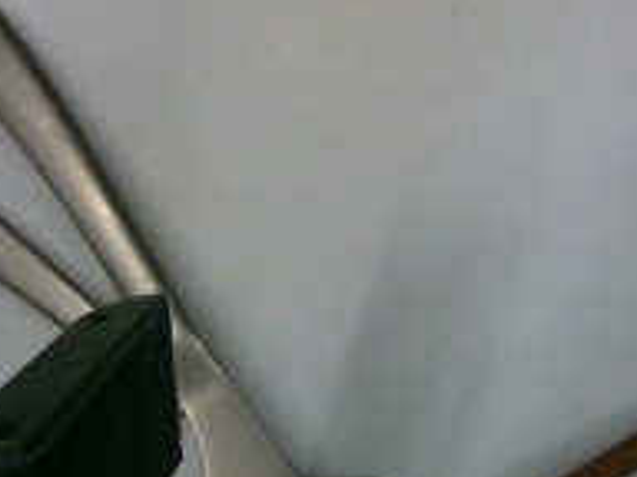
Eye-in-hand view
The camera depth at the spot at (150, 157) is 17 cm.
The depth of the spot at (114, 339) is 9 cm.
Going straight from the spot at (114, 339) to the spot at (409, 263) covers 9 cm.
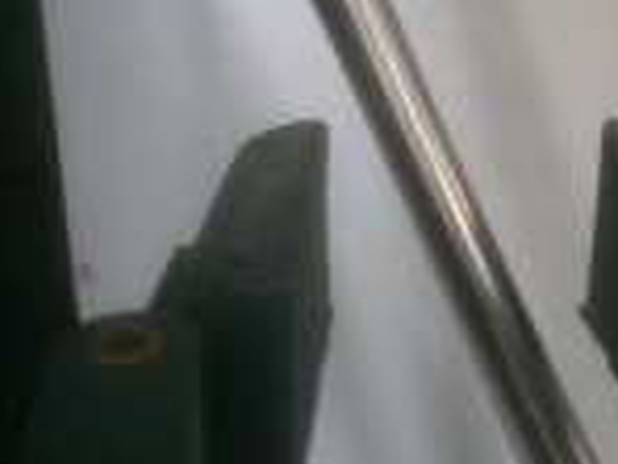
The camera depth at the spot at (144, 227) is 15 cm.
The depth of the spot at (348, 294) is 15 cm.
Going straight from the spot at (210, 395) to the spot at (507, 227) covers 9 cm.
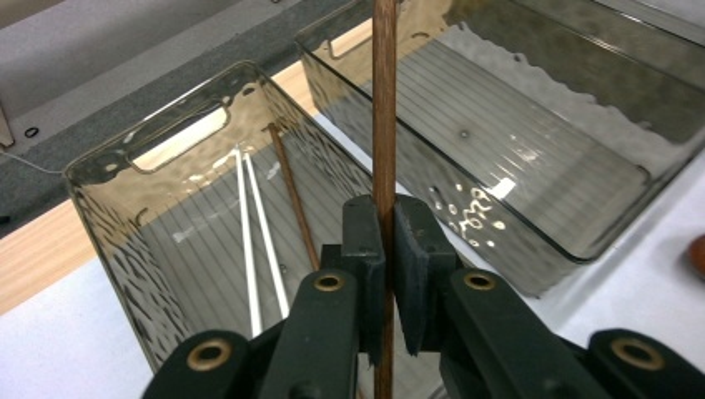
The camera depth at the spot at (188, 35) is 163 cm.
The depth of the spot at (105, 288) is 28 cm.
Going straight from the spot at (105, 288) to the spot at (49, 70) covers 186 cm.
